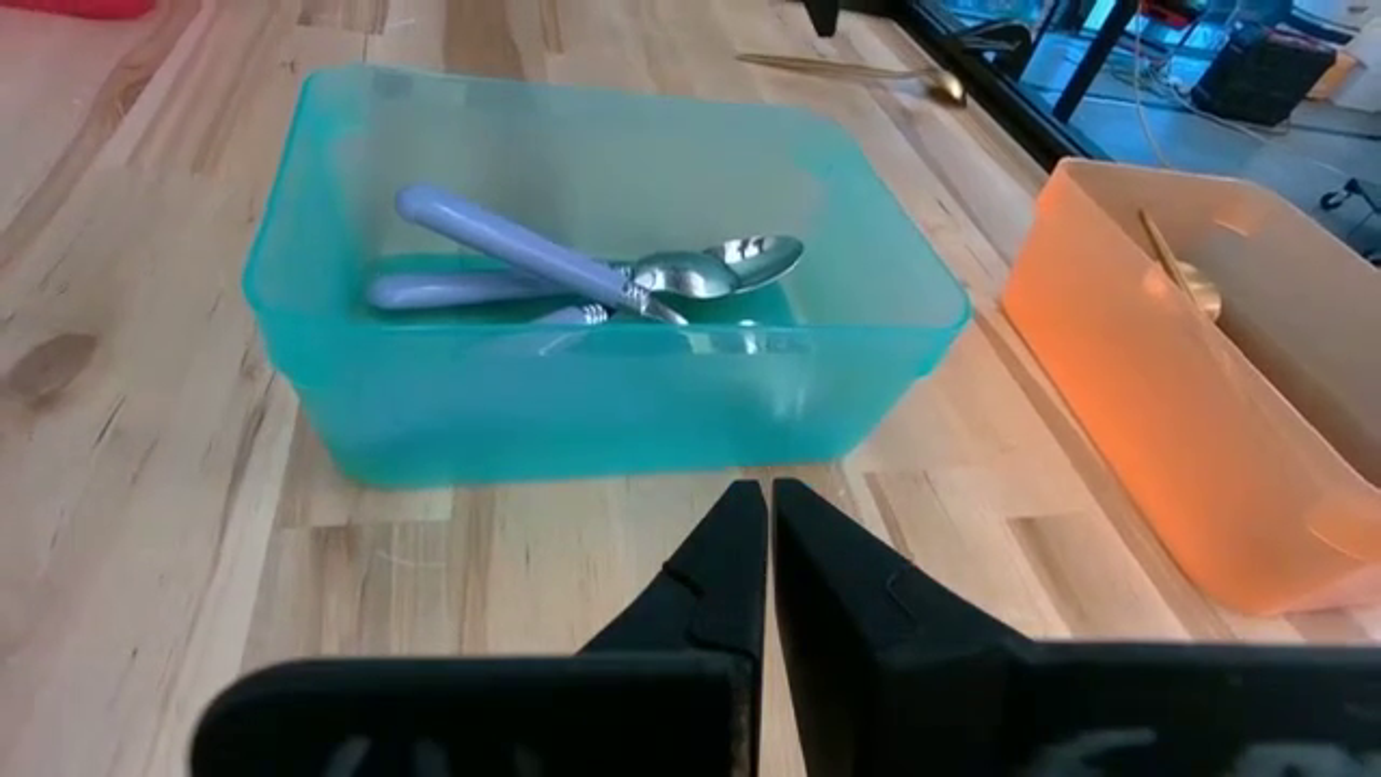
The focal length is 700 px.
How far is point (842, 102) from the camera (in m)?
0.463
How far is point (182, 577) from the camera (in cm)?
16.7
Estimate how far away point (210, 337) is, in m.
0.218
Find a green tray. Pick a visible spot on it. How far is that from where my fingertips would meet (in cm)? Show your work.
Where the fingertips would meet: at (771, 510), depth ≈ 10.9 cm
Green tray: at (607, 389), depth ≈ 18.4 cm
Ahead = object depth - fingertip depth = 18.4 - 10.9 = 7.5 cm
Right of the fingertips ≈ -3.6 cm
Down from the fingertips ≈ -1.9 cm
Straight-line distance = √(ahead² + right² + down²) = √(7.5² + (-3.6)² + (-1.9)²) = 8.5 cm
